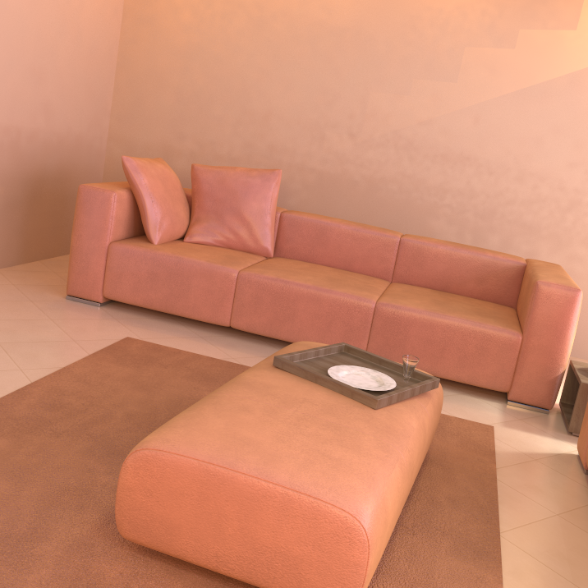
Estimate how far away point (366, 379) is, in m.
2.49
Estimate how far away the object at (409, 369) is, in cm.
259.8
